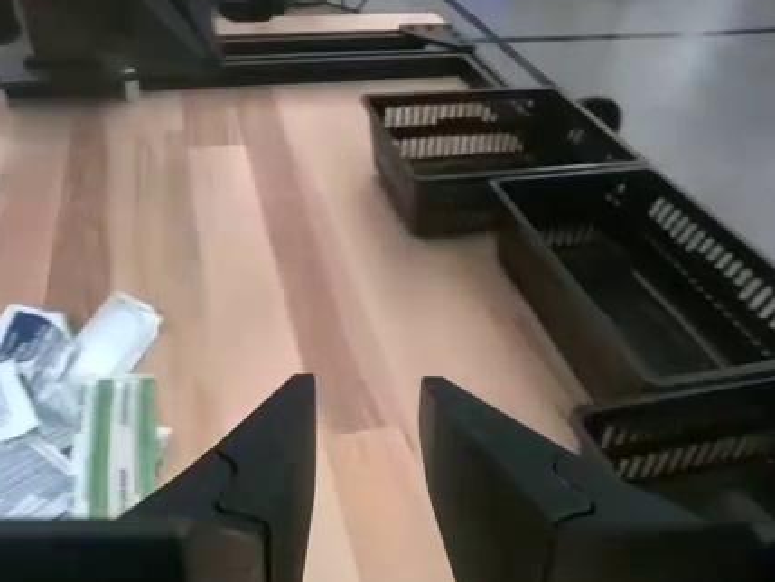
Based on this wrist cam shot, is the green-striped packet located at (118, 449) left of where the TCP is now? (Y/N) Y
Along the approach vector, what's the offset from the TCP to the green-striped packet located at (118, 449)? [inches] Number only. 4.6
